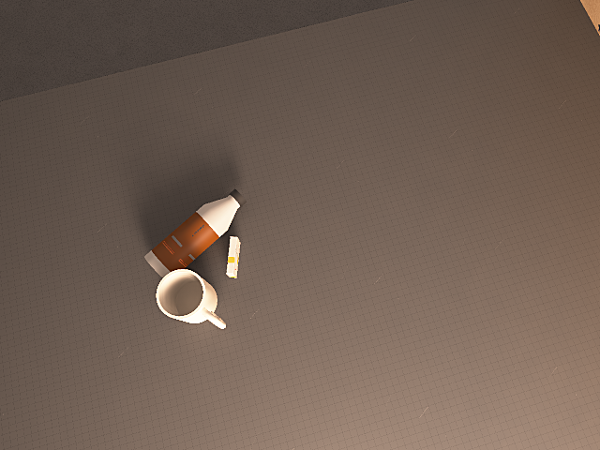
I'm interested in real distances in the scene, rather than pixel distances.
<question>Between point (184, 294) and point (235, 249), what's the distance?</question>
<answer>5 in.</answer>
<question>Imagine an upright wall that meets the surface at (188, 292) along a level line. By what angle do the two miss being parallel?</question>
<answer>90 deg.</answer>
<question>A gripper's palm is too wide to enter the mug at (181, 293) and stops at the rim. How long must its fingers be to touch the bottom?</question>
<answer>4 in.</answer>
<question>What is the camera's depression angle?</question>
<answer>74 deg.</answer>
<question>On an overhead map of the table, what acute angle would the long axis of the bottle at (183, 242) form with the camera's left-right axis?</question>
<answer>44 deg.</answer>
